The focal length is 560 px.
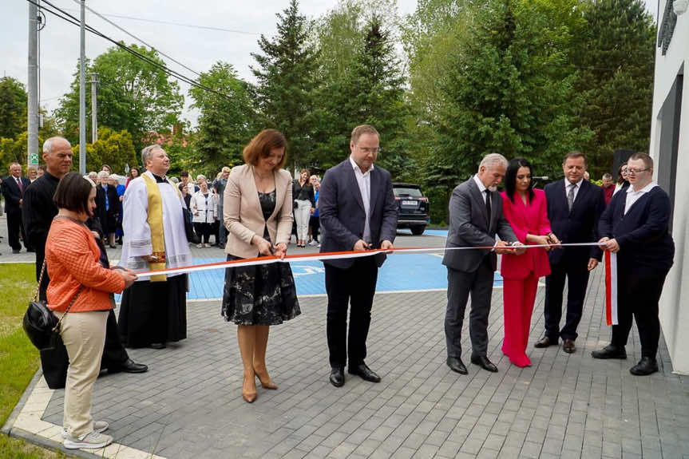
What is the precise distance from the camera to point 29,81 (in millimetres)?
15234

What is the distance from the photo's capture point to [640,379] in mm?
5191

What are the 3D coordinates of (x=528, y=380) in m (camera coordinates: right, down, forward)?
(1.70, 1.39, 5.15)

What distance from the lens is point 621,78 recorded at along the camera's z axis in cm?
3706

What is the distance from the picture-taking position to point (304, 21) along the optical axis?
1336 inches

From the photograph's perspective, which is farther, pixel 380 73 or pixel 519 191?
pixel 380 73

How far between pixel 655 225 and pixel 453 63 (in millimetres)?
21749

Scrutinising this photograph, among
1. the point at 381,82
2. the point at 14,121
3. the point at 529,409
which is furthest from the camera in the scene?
the point at 14,121

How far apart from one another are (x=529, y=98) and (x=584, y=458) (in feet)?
77.4

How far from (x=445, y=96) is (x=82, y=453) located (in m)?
24.7

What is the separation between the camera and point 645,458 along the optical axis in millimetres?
3625

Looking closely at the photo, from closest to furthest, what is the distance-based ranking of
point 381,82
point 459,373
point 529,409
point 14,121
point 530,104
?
1. point 529,409
2. point 459,373
3. point 530,104
4. point 381,82
5. point 14,121

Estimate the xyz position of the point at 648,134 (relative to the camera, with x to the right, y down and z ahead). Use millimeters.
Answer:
(19859, -6203, 36469)

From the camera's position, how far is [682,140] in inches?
234

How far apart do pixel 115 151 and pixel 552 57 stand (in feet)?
94.7

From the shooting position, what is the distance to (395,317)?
755 centimetres

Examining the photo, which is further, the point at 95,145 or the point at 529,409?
the point at 95,145

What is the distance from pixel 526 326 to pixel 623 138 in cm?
3565

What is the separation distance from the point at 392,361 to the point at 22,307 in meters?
5.31

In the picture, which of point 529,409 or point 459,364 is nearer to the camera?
point 529,409

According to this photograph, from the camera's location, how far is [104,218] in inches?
560

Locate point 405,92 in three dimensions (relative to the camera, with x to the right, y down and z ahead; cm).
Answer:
(377, -849, 3475)

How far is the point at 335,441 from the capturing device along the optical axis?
149 inches
